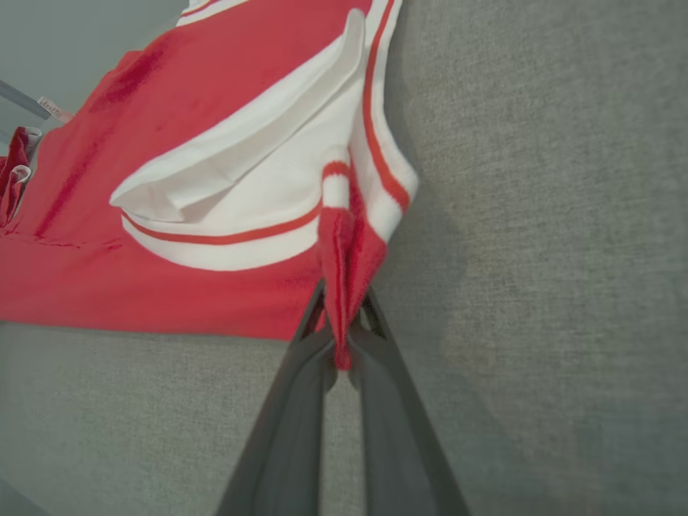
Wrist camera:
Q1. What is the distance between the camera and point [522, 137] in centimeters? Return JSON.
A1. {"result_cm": 11.6}

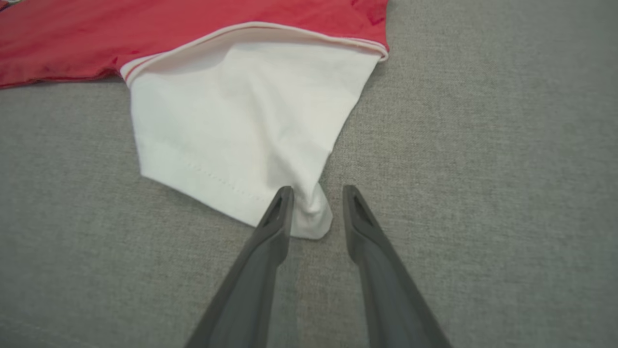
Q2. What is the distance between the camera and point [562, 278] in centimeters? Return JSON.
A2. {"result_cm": 8.3}

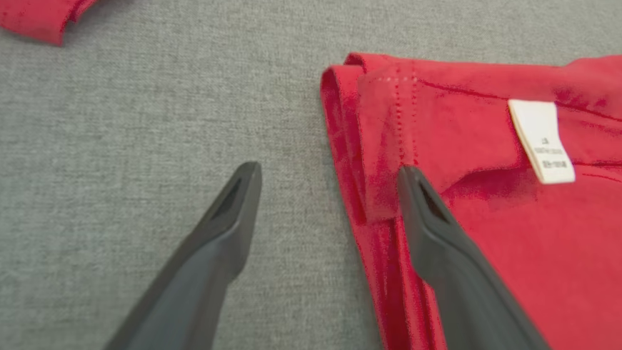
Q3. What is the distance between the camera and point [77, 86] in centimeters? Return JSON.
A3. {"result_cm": 11.4}

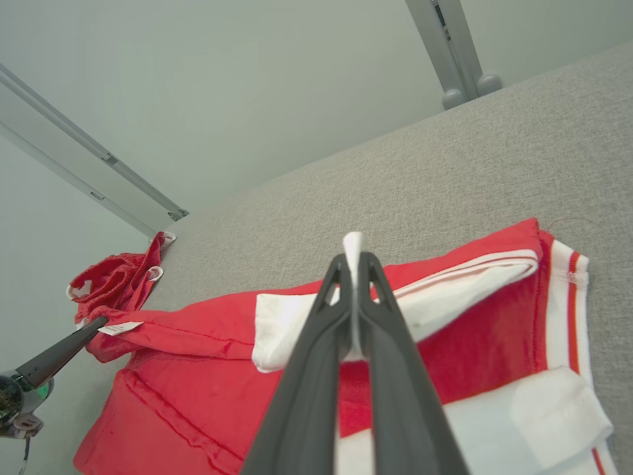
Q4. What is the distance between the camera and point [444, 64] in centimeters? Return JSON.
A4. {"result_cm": 54.6}

